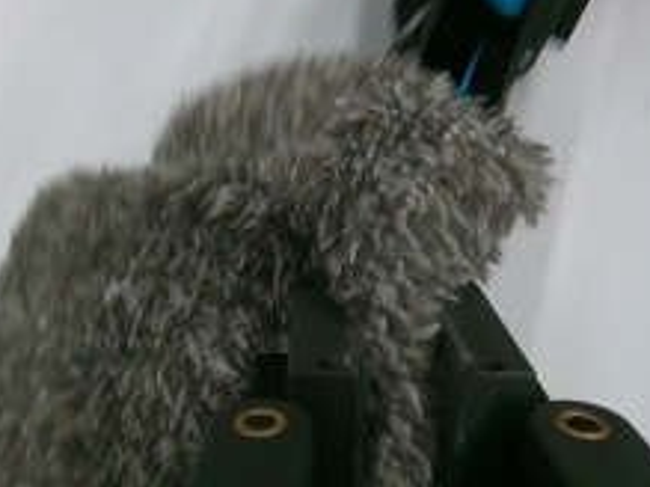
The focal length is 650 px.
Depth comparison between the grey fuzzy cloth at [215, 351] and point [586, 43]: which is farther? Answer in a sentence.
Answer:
In terms of distance to the camera, between the grey fuzzy cloth at [215, 351] and point [586, 43] the larger belongs to point [586, 43].
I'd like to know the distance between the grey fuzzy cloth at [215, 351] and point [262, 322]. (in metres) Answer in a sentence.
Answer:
Taking depth into account, the grey fuzzy cloth at [215, 351] and point [262, 322] are 0.010 m apart.
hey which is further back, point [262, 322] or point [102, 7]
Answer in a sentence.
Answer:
Between point [262, 322] and point [102, 7], the object deeper in the scene is point [102, 7].
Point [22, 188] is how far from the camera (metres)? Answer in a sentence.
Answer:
Relative to the camera, point [22, 188] sits at a depth of 0.196 m.
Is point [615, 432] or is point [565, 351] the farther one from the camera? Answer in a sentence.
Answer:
Of point [615, 432] and point [565, 351], the one farther from the camera is point [565, 351].
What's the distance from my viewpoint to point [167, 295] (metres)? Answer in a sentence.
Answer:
The estimated depth of point [167, 295] from the camera is 0.118 m.
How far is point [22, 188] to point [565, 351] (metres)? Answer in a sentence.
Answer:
Point [22, 188] and point [565, 351] are 0.170 m apart.
